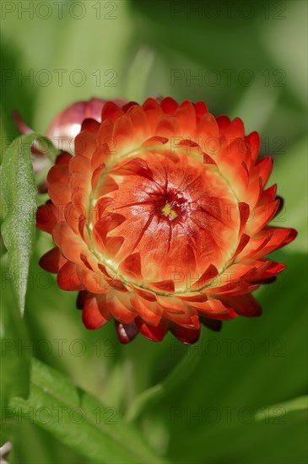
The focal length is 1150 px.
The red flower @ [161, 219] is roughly 43 millimetres across.
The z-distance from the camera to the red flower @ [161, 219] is 196 millimetres.
